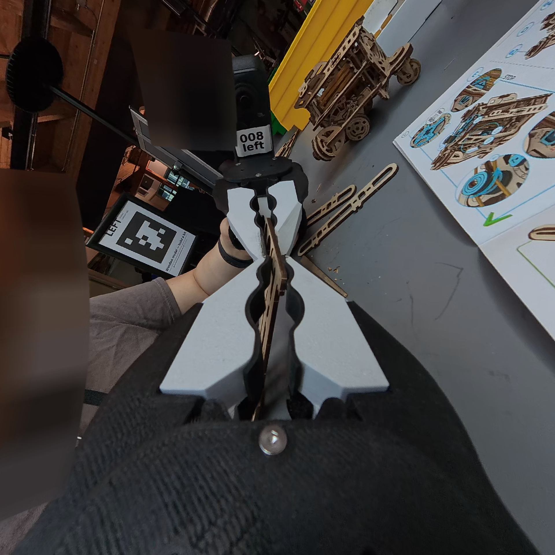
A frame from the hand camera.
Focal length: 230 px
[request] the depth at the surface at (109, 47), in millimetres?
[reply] 3694 mm
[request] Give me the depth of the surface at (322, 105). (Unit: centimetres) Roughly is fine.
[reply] 28 cm
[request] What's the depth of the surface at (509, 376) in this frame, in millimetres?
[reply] 91 mm
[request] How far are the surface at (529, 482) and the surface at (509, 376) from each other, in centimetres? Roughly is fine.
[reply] 3 cm
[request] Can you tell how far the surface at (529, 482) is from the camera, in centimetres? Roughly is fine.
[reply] 8 cm
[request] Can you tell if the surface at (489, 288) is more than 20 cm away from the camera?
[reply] nope
